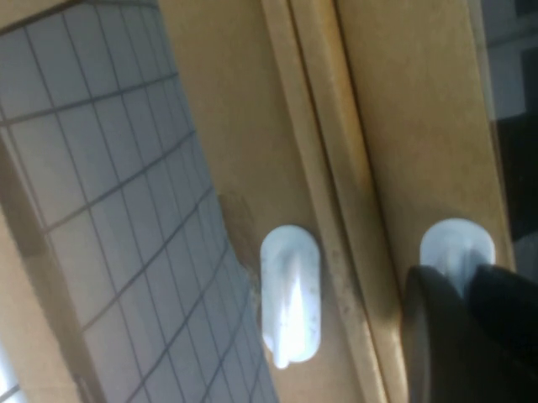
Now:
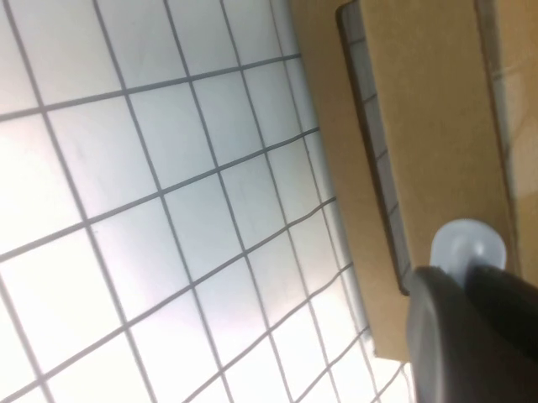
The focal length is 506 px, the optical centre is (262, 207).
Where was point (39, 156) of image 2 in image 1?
out of view
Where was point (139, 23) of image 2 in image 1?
out of view
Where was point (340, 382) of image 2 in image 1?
out of view
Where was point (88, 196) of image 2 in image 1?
out of view
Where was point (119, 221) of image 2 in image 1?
out of view
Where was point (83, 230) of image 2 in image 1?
out of view
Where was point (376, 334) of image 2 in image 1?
out of view
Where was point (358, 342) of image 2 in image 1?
out of view
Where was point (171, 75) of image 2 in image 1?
out of view
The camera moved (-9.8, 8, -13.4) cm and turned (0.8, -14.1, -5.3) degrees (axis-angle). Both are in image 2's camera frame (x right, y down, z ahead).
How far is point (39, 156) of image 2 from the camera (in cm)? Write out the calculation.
Same point in image 1: out of view, so can't triangulate
Depth ≈ 20.2 cm
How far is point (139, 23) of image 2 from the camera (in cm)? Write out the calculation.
Same point in image 1: out of view, so can't triangulate
Depth ≈ 24.5 cm
